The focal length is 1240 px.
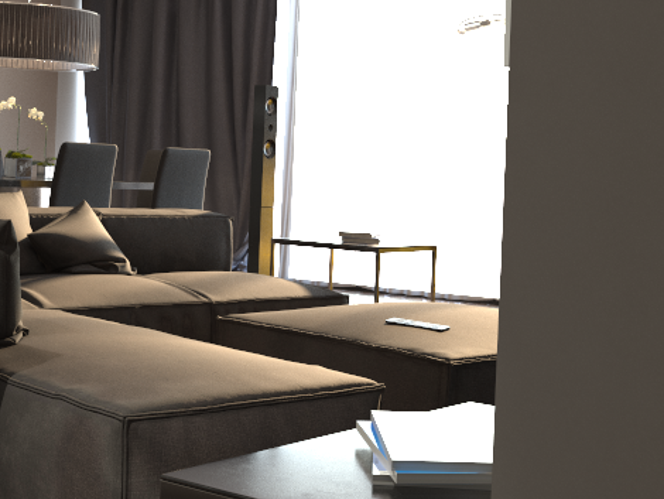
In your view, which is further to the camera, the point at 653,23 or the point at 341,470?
the point at 341,470

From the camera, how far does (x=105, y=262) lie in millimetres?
4723

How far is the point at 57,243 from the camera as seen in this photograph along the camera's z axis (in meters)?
4.66

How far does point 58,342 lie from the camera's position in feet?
10.2

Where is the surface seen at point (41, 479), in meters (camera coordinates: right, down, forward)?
(-0.61, 0.48, 2.66)

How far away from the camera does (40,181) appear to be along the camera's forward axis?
660cm

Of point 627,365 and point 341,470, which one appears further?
point 341,470

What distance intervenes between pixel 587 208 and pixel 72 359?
2333 millimetres

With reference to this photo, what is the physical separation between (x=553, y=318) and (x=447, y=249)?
26.4 ft

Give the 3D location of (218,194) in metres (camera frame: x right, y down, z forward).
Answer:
(-0.88, -0.43, 9.59)

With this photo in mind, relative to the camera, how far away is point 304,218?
9331mm

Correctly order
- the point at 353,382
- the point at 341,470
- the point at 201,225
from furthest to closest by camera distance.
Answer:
the point at 201,225, the point at 353,382, the point at 341,470

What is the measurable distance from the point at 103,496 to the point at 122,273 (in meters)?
2.32

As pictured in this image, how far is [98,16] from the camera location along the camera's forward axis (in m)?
7.10

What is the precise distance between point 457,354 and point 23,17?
416 centimetres

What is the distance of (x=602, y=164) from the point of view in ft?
2.39

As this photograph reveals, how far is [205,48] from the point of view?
9659 millimetres

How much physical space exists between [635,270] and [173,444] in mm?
1926

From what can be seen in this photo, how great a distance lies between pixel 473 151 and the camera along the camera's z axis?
860 cm

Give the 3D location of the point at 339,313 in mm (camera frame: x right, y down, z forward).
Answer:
(25, 201, 3991)

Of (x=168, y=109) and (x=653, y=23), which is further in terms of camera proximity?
(x=168, y=109)

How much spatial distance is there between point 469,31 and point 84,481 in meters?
4.71

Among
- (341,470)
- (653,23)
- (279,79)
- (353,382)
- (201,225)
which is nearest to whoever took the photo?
(653,23)
